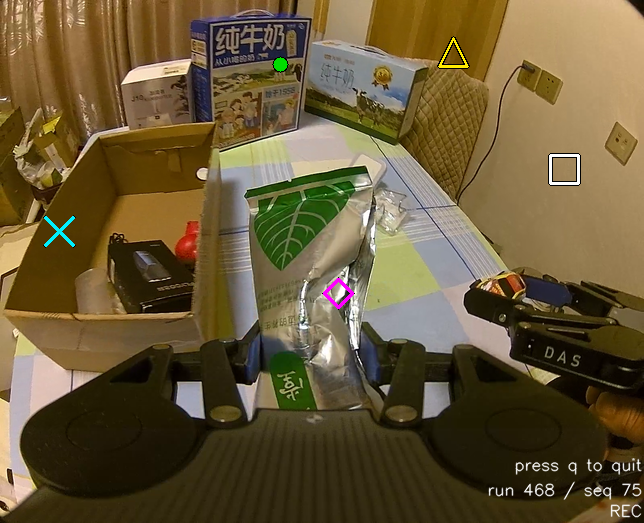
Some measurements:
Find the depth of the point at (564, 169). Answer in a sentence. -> Along the camera's viewing axis, the point at (564, 169) is 0.642 m out.
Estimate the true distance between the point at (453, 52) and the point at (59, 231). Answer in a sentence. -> The vector from the point at (453, 52) to the point at (59, 231) has a length of 1.086 m.
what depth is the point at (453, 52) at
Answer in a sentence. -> The point at (453, 52) has a depth from the camera of 0.726 m.
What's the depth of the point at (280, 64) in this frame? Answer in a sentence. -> Along the camera's viewing axis, the point at (280, 64) is 0.516 m out.
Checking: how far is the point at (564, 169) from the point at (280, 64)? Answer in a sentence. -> A straight line from the point at (564, 169) to the point at (280, 64) would be 0.843 m long.
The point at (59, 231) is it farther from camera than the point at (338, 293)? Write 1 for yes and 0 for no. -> 1
